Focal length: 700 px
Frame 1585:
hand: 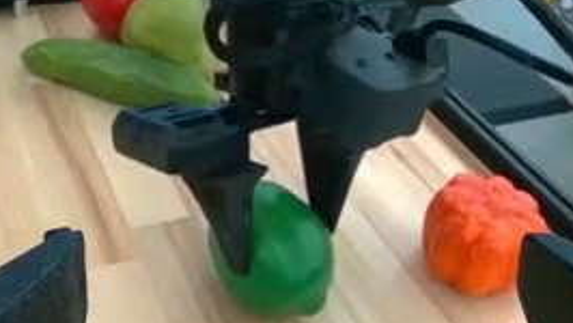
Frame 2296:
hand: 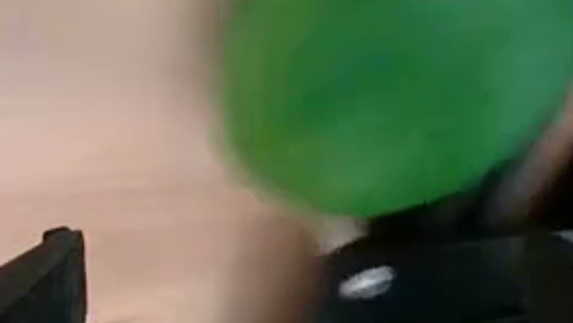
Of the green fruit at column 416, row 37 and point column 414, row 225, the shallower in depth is the green fruit at column 416, row 37.
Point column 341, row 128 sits 4.4 in from the camera.
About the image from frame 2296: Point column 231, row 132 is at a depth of 4.9 in.
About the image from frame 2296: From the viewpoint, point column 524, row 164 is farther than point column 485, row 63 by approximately 2.4 in.
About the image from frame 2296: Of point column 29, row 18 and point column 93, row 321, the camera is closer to point column 29, row 18.
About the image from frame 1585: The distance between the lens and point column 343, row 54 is 12.9 in.
